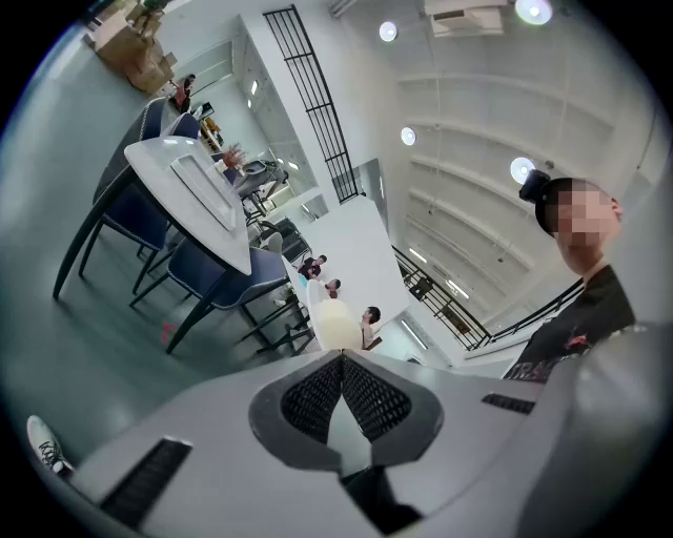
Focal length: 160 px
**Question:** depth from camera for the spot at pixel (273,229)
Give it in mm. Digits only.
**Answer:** 3530

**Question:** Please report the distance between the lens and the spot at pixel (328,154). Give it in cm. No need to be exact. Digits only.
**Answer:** 405

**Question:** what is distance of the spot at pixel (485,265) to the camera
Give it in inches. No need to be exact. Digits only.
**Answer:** 177

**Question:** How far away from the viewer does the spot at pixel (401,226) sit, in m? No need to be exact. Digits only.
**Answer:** 6.97

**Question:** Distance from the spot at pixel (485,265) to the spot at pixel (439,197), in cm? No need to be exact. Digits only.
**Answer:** 299

